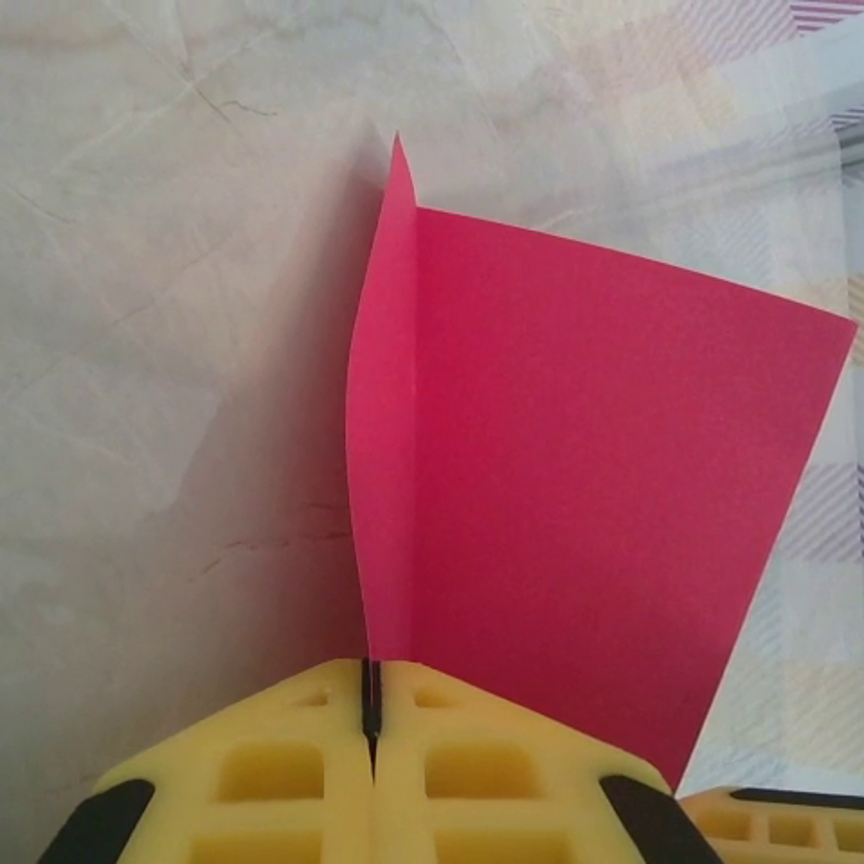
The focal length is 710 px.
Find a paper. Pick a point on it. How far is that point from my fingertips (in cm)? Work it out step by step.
Where the fingertips would meet: at (373, 701), depth ≈ 9.3 cm
Paper: at (584, 422), depth ≈ 11.5 cm
Ahead = object depth - fingertip depth = 11.5 - 9.3 = 2.2 cm
Right of the fingertips ≈ 3.4 cm
Down from the fingertips ≈ -3.7 cm
Total distance = √(ahead² + right² + down²) = √(2.2² + 3.4² + (-3.7)²) = 5.5 cm
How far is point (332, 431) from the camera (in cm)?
11.4
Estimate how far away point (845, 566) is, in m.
0.490
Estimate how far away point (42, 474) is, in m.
0.078
